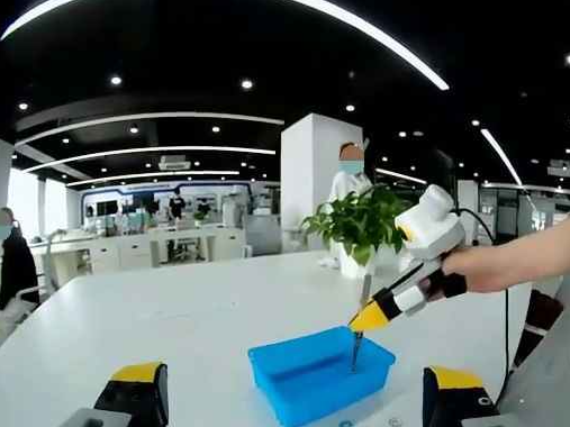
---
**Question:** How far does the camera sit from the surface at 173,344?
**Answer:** 14.4 inches.

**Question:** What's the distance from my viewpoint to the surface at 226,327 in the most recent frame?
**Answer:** 17.6 inches.

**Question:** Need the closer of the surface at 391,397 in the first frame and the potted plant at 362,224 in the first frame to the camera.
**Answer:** It looks like the surface at 391,397 in the first frame is nearer.

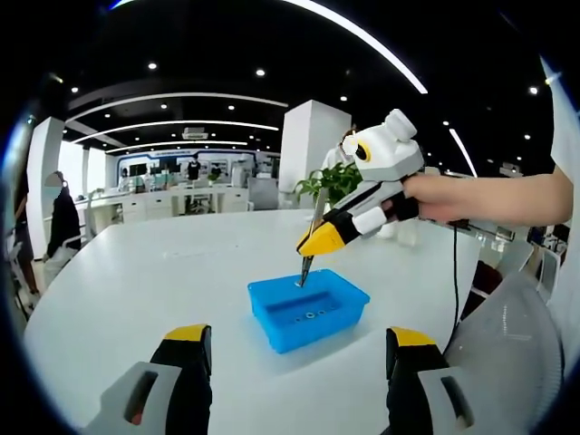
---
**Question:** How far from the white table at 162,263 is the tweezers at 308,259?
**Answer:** approx 17.3 inches

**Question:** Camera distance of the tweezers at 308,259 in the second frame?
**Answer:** It's roughly 8.6 inches from the lens.

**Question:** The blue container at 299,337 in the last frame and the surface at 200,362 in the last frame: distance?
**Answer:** 7.4 inches

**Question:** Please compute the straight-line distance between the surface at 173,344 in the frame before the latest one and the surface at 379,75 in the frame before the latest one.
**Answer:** I get 120.1 inches.

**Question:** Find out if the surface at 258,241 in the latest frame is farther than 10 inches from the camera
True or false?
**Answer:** true

